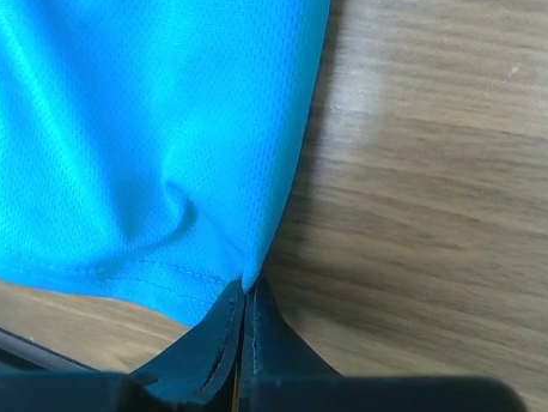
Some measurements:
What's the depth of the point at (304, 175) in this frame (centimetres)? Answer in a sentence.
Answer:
The point at (304, 175) lies at roughly 12.9 cm from the camera.
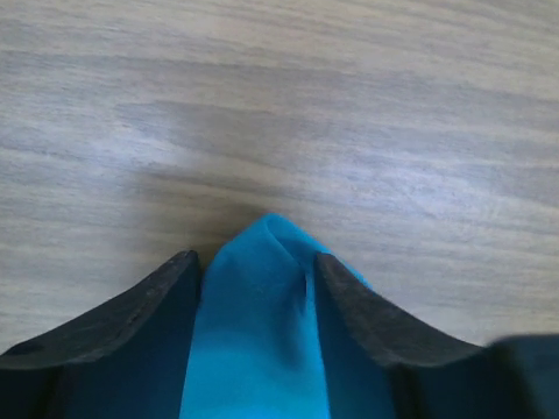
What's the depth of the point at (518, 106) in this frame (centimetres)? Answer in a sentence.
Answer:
The point at (518, 106) lies at roughly 15.7 cm from the camera.
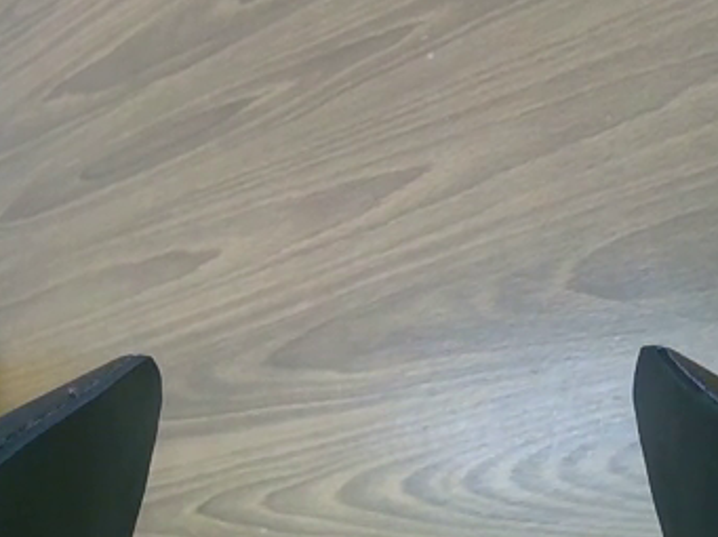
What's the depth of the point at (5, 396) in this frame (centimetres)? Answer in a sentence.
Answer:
The point at (5, 396) lies at roughly 54.5 cm from the camera.
